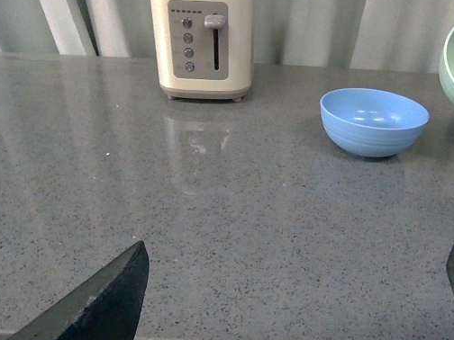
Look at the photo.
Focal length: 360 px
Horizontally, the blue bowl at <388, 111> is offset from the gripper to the right.
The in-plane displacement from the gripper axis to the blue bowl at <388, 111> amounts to 168 mm to the right and 96 mm down.
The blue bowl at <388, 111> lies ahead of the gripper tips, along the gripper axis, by 397 mm.
